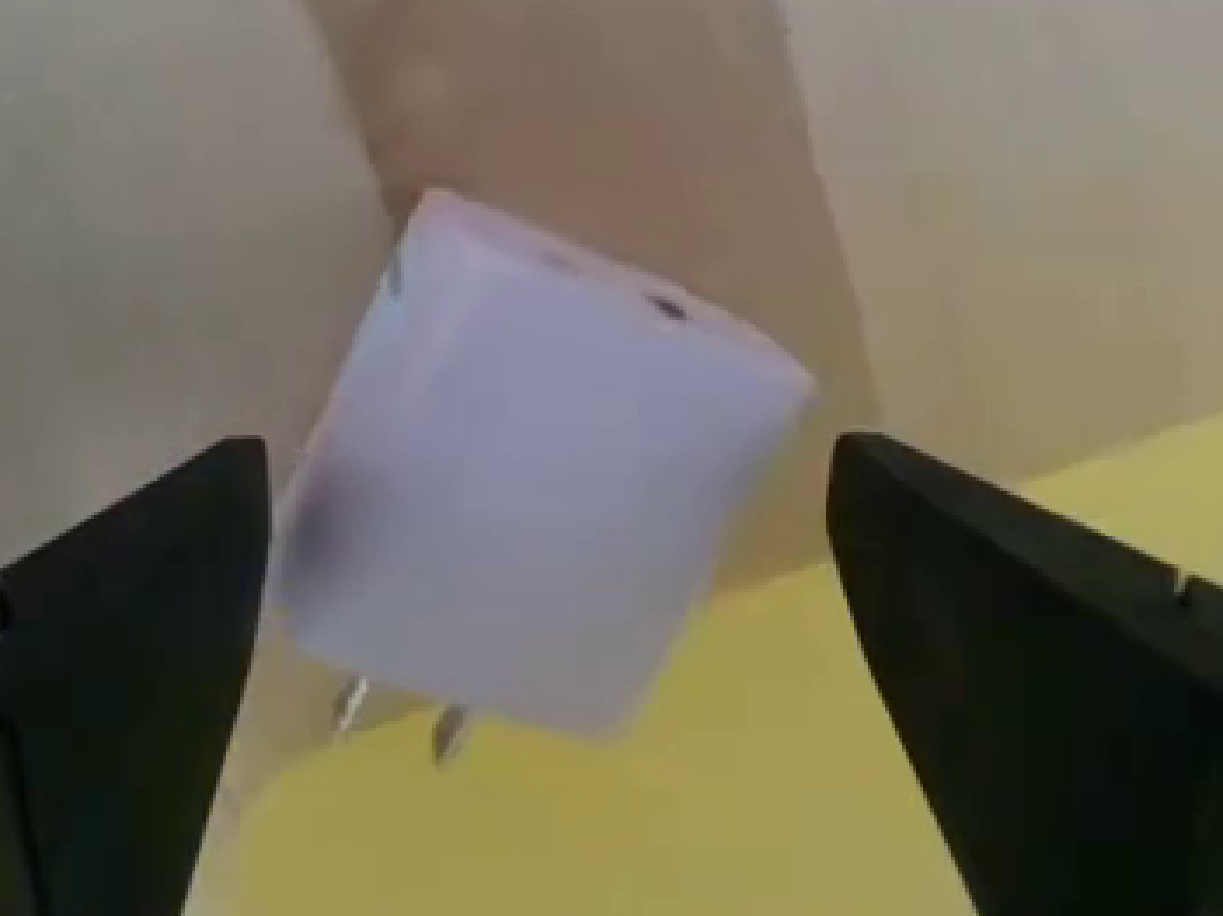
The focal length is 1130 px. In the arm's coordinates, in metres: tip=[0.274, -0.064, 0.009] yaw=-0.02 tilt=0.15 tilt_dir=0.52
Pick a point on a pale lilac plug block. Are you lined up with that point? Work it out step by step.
Pale lilac plug block: pixel (534, 471)
Going straight down, the gripper lands at: (573, 491)
Offset right in the picture ≈ -0.005 m
Offset up in the picture ≈ 0.005 m
Picture right, in the arm's axes = (cos(yaw), sin(yaw)) = (cos(-0.02), sin(-0.02)) = (1.000, -0.020)
Picture up, in the arm's axes = (-sin(yaw), cos(yaw)) = (0.020, 1.000)
Move = offset right × picture right + offset up × picture up = -0.005 × (1.000, -0.020) + 0.005 × (0.020, 1.000) = (-0.005, 0.005) m
New position = tip + move = (0.274, -0.064) + (-0.005, 0.005) = (0.269, -0.059) m
Length of the move = √((-0.005)² + 0.005²) = 0.007 m
Lined up (within 0.02 m)? 0.007 < 0.02, so yes
